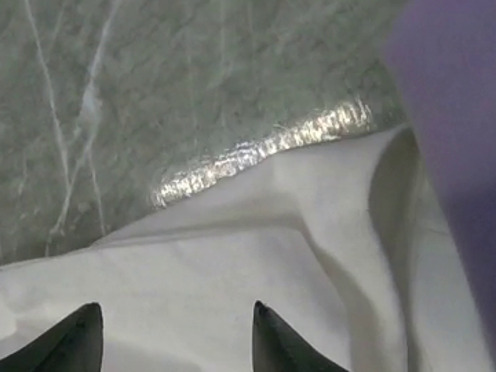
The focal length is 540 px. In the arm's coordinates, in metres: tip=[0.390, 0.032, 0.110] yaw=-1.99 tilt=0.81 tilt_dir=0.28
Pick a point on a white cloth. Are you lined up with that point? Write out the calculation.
White cloth: at (331, 233)
Spot straight below the gripper: (290, 253)
Gap right in the image ≈ 0.016 m
Gap up in the image ≈ 0.009 m
Image right, in the arm's axes = (cos(yaw), sin(yaw)) = (cos(-1.99), sin(-1.99)) = (-0.407, -0.913)
Image up, in the arm's axes = (-sin(yaw), cos(yaw)) = (0.913, -0.407)
Move = gap right × image right + gap up × image up = 0.016 × (-0.407, -0.913) + 0.009 × (0.913, -0.407) = (0.002, -0.018) m
New position = tip + move = (0.390, 0.032) + (0.002, -0.018) = (0.392, 0.014) m
Distance to move = √(0.002² + (-0.018)²) = 0.018 m
Lined up (within 0.02 m)? 0.018 < 0.02, so yes
